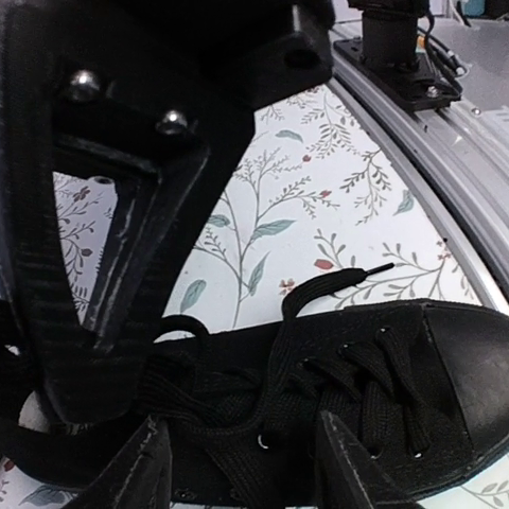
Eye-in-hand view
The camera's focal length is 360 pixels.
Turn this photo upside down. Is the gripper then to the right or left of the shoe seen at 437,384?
Right

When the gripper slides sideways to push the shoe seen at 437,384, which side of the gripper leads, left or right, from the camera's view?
Right

